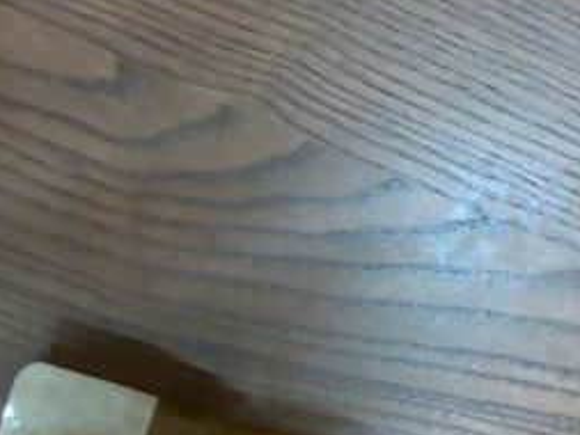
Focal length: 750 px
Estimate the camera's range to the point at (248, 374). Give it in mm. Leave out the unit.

253

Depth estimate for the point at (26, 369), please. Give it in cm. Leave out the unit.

23.2

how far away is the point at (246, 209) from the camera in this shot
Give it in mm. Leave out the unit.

252

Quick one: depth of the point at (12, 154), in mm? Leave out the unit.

251

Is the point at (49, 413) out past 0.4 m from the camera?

Nope.

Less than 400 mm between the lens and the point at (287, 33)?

Yep.

